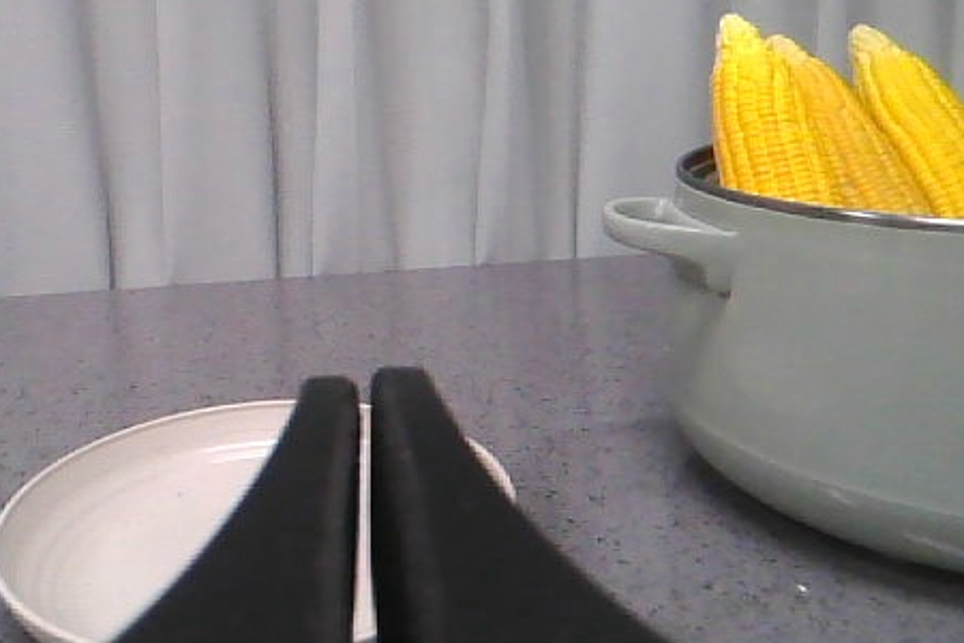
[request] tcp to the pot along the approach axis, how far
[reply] 0.22 metres
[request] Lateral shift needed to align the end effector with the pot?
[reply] 0.18 metres right
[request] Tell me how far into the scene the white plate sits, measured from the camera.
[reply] 0.43 metres
